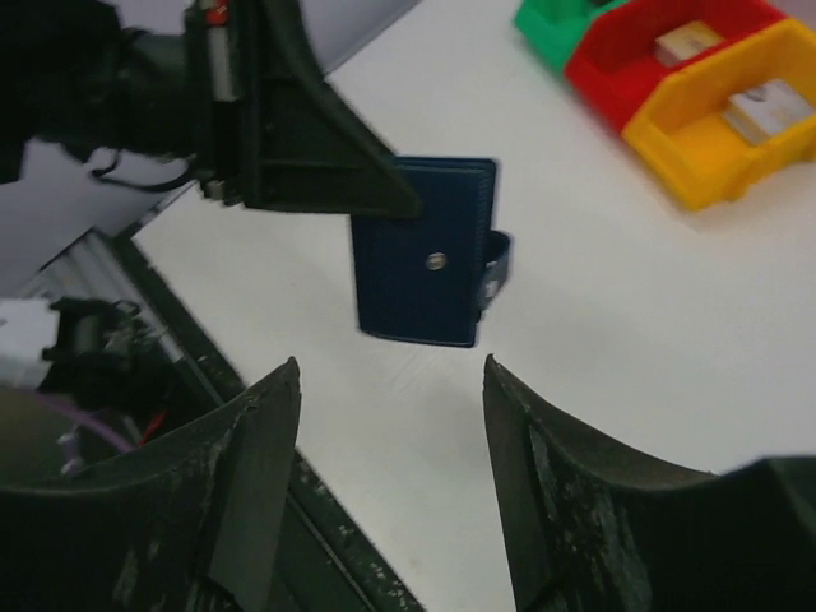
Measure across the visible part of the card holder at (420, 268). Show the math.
Physical size ≈ 10.3 cm
Opposite edges: (429, 157), (429, 344)
Size in the image = 344 - 157 = 187 px
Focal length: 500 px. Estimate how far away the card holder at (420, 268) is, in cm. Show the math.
Distance = focal length · physical size / size in the image = 500 · 10.3 / 187 = 27.5 cm
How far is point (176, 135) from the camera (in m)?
0.237
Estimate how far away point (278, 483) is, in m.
0.116
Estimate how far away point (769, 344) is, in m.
0.438
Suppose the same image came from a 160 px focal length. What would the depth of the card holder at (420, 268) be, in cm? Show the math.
Distance = focal length · physical size / size in the image = 160 · 10.3 / 187 = 8.8 cm
